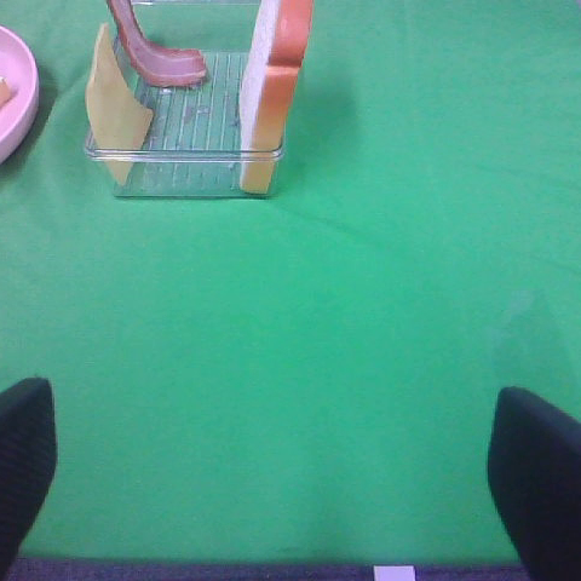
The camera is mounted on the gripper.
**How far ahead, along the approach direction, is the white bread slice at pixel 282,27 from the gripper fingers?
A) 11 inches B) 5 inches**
A) 11 inches

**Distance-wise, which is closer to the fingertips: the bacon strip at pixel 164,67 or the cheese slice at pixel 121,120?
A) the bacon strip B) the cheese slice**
B) the cheese slice

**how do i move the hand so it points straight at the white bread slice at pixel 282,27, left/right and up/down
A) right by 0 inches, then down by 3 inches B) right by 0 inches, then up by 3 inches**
B) right by 0 inches, then up by 3 inches

